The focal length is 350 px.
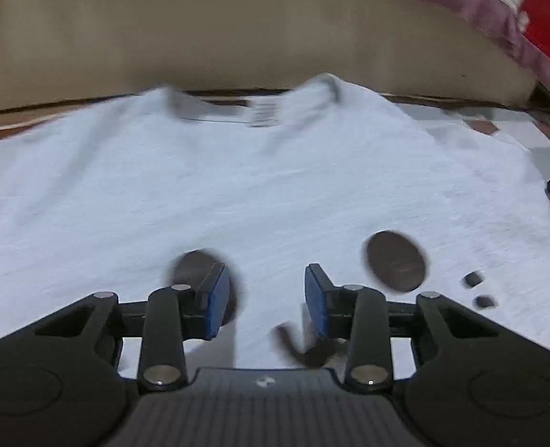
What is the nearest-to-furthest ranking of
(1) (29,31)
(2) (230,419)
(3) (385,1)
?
(2) (230,419), (1) (29,31), (3) (385,1)

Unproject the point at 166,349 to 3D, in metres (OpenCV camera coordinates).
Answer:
(-0.023, 0.028, 0.072)

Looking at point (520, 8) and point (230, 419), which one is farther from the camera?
point (520, 8)

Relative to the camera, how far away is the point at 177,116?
0.942ft

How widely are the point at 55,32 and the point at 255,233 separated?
0.803ft

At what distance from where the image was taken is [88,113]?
252mm

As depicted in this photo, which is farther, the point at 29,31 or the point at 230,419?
the point at 29,31

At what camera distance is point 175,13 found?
0.259 metres

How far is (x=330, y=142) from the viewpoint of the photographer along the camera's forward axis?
0.934 ft

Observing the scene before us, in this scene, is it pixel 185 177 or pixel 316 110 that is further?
pixel 316 110

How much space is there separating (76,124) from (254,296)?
19.6 cm

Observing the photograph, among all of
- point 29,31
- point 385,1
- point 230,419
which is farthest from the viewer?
point 385,1

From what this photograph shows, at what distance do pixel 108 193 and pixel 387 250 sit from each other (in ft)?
0.641

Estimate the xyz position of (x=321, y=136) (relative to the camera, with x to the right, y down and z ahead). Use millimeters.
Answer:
(40, -73, 292)

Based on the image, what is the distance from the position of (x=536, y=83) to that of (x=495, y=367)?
0.670m

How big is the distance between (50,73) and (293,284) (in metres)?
0.280

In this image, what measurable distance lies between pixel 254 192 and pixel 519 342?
7.92 inches

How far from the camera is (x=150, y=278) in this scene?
190 millimetres

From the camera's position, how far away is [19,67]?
23.8 cm

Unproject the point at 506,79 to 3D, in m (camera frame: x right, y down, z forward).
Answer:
(0.374, -0.219, 0.444)

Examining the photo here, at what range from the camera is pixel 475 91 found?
444mm

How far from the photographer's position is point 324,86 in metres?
0.335

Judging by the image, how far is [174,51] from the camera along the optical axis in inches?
11.27
